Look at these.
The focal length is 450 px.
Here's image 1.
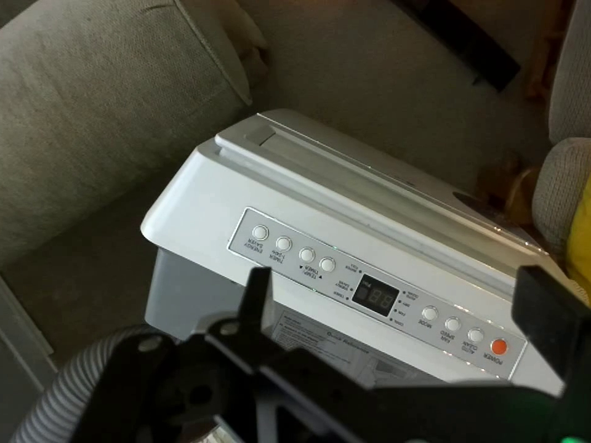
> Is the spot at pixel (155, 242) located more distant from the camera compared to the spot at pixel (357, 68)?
No
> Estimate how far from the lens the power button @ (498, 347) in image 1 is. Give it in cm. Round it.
Approximately 45 centimetres
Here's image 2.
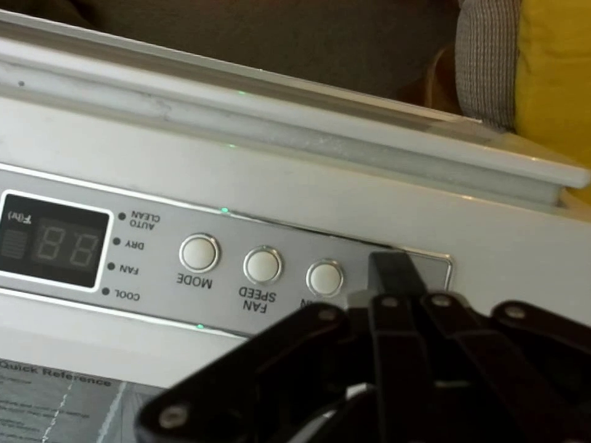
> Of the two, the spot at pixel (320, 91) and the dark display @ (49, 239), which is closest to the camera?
The dark display @ (49, 239)
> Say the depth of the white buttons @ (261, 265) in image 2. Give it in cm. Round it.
Approximately 19 centimetres
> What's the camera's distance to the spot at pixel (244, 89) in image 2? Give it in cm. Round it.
Approximately 19 centimetres
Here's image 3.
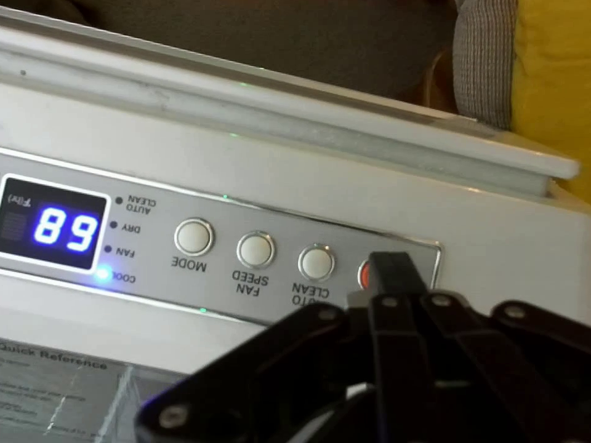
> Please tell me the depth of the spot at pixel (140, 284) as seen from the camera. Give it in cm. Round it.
Approximately 19 centimetres
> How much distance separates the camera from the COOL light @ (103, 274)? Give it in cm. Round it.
Approximately 19 centimetres
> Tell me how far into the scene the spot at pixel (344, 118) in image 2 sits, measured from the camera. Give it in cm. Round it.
Approximately 19 centimetres
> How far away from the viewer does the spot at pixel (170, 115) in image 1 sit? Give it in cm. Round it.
Approximately 58 centimetres
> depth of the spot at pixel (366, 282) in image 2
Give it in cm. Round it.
Approximately 19 centimetres
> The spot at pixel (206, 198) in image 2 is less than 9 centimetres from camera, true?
No
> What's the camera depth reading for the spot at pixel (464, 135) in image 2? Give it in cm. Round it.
Approximately 21 centimetres
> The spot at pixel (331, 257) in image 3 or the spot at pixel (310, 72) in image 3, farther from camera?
The spot at pixel (310, 72) in image 3
